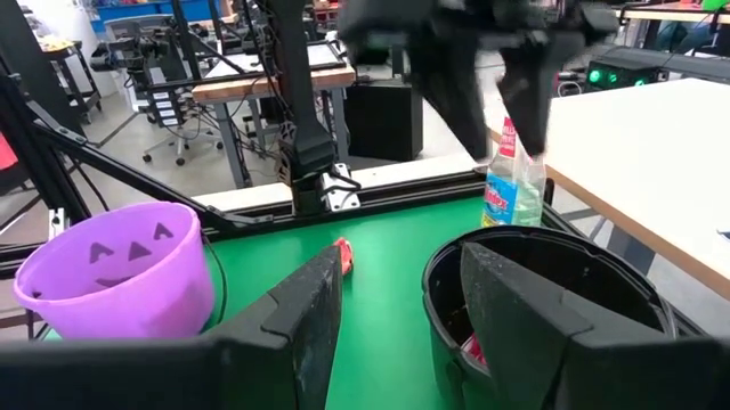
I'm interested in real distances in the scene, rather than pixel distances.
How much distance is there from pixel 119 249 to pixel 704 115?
123.1 centimetres

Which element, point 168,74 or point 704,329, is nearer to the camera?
point 704,329

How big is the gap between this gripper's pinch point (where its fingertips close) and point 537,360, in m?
0.048

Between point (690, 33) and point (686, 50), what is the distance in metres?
0.137

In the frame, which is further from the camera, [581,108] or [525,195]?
[581,108]

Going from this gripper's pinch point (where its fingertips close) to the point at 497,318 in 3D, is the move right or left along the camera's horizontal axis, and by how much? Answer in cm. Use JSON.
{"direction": "right", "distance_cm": 1.9}

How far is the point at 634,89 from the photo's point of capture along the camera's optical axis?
43.17 inches

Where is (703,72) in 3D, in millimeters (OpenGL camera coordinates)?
(2475, 953, -2683)

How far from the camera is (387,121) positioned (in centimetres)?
276.0

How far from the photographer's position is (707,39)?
289.9 cm

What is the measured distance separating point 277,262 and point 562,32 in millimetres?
461

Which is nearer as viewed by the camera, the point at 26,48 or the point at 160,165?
the point at 160,165

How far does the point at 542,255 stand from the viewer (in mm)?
360

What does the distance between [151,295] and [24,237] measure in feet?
9.168

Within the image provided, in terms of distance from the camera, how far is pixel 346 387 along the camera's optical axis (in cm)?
37.7

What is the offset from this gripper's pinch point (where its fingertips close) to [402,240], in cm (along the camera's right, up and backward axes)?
(4.8, -4.1, -47.2)

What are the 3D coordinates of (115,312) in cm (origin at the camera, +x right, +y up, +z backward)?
(-23.3, -10.3, -34.4)

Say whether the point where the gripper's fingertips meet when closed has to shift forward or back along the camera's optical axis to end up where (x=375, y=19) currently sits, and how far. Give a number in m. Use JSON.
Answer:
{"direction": "forward", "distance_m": 0.091}

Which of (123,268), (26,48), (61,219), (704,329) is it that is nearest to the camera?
(704,329)

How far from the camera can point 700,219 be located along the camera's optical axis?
0.538 meters

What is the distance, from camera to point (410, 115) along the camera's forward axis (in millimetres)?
2672

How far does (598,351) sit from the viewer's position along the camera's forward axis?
0.053 metres

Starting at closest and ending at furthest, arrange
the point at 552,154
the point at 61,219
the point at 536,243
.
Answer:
1. the point at 536,243
2. the point at 61,219
3. the point at 552,154

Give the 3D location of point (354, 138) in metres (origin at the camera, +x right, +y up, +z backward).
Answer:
(-0.081, 0.508, -2.922)

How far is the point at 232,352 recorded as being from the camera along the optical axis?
0.041m

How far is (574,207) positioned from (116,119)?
467.6 cm

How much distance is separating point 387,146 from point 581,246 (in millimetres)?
2550
